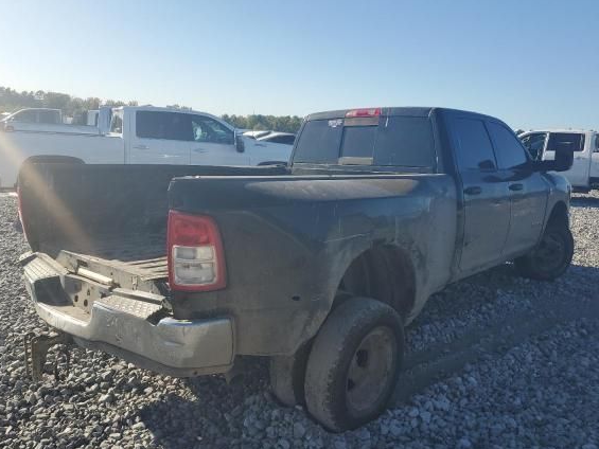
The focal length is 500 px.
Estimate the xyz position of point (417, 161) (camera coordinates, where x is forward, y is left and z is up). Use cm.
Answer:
(416, -98, 53)

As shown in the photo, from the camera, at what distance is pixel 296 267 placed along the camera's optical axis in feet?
8.47

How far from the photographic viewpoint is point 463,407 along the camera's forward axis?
3292mm

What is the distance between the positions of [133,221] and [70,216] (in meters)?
0.54

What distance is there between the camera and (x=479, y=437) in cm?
298

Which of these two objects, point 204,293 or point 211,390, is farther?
point 211,390

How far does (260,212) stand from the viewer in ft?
8.14

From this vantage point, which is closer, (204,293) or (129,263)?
(204,293)

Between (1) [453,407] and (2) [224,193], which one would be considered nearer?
(2) [224,193]

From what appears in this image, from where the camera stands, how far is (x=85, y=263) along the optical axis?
10.3 feet

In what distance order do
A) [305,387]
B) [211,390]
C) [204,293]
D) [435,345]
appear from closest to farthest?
[204,293], [305,387], [211,390], [435,345]

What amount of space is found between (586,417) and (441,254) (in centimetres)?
137

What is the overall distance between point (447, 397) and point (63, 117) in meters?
23.6

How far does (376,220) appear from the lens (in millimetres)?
3078

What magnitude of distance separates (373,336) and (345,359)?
36 cm

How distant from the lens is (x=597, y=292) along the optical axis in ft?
19.4

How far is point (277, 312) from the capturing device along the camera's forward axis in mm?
2554

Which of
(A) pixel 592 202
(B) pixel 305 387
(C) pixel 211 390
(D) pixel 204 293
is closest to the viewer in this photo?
(D) pixel 204 293

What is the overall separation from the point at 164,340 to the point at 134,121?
28.0ft

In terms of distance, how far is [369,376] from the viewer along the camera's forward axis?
3137mm

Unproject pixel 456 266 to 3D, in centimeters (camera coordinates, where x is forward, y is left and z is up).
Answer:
(399, -125, -33)

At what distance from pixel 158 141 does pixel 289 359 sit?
8238 millimetres

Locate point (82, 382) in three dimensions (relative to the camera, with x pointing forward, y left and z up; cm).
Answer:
(344, 150, -109)
